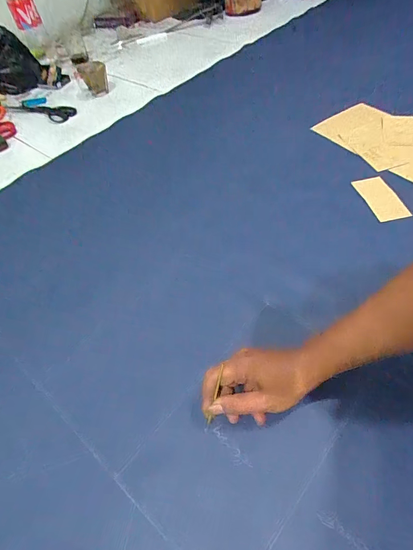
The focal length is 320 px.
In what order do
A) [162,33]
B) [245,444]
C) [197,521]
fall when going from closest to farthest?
[197,521], [245,444], [162,33]

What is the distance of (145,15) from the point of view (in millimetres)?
1372

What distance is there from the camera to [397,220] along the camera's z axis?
1.838ft

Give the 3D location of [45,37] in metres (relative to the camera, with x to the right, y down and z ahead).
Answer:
(-0.497, -0.732, 1.065)

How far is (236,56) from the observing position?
3.739 feet

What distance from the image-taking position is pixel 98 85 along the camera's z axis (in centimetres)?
95.2

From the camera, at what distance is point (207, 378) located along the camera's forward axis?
348 millimetres

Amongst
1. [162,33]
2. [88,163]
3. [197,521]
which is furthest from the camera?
[162,33]

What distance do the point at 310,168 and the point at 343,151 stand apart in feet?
0.269

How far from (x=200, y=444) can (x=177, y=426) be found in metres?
0.036

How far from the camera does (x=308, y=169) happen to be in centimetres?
69.2

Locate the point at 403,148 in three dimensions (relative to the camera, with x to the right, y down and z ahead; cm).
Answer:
(42.2, -26.6, 68.3)

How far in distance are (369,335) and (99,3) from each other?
165.5cm

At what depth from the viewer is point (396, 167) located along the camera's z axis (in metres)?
0.641

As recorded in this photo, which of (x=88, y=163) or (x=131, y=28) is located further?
(x=131, y=28)

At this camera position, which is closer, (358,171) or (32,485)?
(32,485)

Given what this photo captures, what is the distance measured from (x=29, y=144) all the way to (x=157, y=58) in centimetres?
66.2

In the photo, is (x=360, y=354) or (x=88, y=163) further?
(x=88, y=163)

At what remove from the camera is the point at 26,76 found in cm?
99.9

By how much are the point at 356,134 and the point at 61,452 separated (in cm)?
81.3

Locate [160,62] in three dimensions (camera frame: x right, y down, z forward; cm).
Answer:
(-16.6, -77.8, 124.3)

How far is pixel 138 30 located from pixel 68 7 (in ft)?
1.095

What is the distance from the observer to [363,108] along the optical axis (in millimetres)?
784
